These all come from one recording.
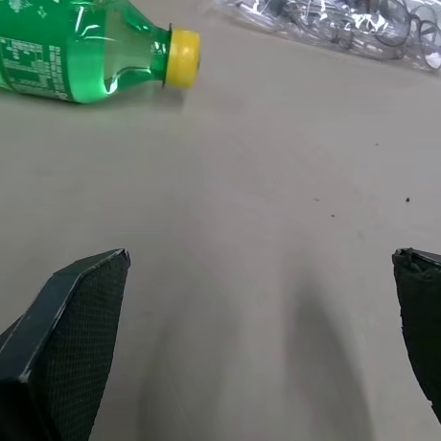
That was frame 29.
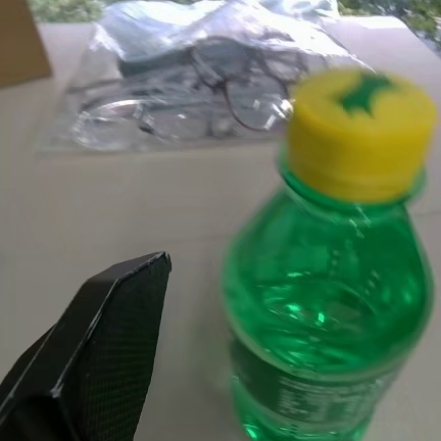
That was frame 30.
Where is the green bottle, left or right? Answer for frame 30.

Right.

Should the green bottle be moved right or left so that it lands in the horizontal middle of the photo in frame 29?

Right.

